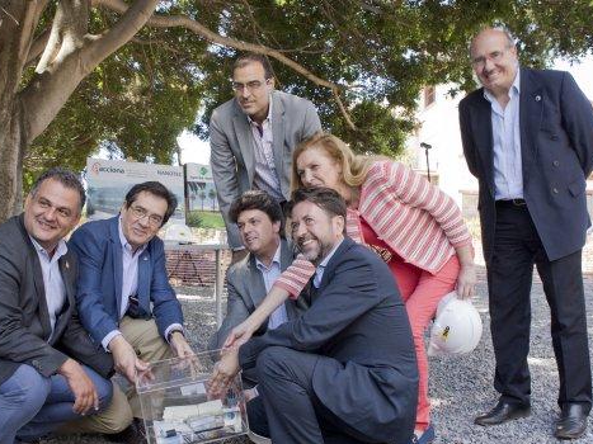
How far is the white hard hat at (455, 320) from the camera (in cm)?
347.9
